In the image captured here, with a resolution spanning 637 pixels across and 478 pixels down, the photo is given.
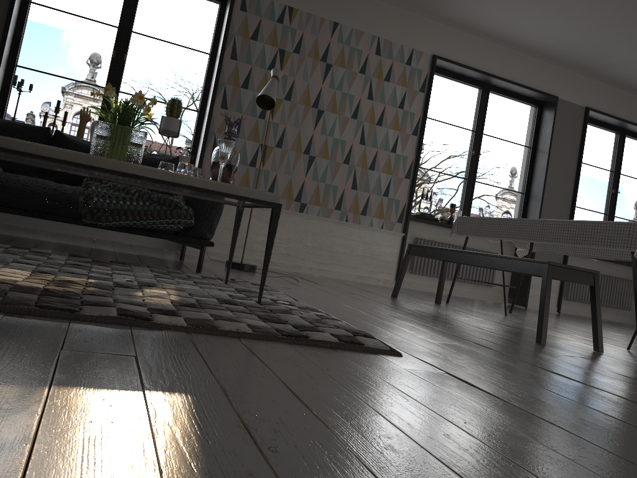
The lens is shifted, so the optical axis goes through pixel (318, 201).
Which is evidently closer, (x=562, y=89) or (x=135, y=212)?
(x=135, y=212)

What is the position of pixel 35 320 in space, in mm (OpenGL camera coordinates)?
(-735, -308, -1427)

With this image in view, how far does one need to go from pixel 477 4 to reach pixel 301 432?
18.0 ft

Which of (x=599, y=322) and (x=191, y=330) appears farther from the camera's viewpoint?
(x=599, y=322)

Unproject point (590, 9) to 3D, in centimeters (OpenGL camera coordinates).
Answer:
(261, 185, -529)

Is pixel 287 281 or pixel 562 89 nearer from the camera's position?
pixel 287 281

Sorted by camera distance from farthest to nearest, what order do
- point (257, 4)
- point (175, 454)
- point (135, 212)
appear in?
1. point (257, 4)
2. point (135, 212)
3. point (175, 454)

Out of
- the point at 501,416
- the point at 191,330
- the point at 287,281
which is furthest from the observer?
the point at 287,281

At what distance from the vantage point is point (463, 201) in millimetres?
6542

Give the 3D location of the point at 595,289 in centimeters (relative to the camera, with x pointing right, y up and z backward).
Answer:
(160, -51, -319)

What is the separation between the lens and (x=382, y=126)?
5933mm

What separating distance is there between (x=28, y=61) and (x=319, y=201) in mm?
32649

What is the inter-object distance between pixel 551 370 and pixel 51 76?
3581 centimetres

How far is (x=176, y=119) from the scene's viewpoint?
5.09 metres

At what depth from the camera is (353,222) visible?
5.80 metres

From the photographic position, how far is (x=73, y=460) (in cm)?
70

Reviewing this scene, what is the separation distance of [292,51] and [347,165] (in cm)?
129

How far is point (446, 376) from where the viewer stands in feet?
5.45

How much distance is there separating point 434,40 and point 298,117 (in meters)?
1.88

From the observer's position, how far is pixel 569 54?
6400 millimetres

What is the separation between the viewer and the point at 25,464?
0.67 m

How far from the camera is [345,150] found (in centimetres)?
577

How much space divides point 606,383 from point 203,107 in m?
4.33
